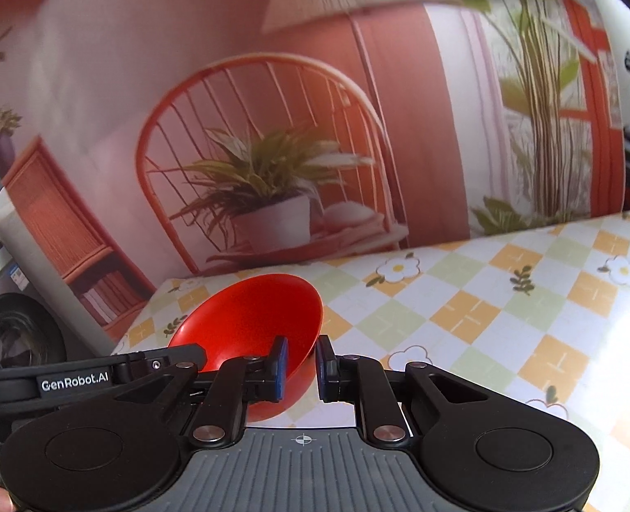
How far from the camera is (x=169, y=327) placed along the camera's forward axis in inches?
17.24

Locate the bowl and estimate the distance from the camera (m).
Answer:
[253,317], 0.207 m

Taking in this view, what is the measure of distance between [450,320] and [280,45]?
1.307ft

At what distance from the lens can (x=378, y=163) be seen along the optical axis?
1.510 feet

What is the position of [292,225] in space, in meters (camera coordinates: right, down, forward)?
(-0.040, -0.053, 0.532)

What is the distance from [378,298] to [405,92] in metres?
0.293

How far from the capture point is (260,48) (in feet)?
1.126

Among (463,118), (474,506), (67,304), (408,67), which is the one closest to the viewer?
(474,506)

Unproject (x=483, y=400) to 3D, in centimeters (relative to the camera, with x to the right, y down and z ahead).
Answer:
(4.2, 3.5, 6.1)

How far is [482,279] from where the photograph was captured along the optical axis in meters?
0.316

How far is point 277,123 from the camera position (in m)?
0.421

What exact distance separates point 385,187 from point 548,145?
12.51 inches

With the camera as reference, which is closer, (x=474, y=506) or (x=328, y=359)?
(x=474, y=506)

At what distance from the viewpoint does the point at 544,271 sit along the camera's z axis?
0.284 m

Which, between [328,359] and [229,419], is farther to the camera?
[328,359]

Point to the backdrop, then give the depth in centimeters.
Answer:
(273, 128), 42.6 centimeters

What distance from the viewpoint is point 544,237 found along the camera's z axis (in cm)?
32.9

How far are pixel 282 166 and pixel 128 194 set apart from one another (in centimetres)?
28.4

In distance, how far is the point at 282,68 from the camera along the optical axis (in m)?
0.364
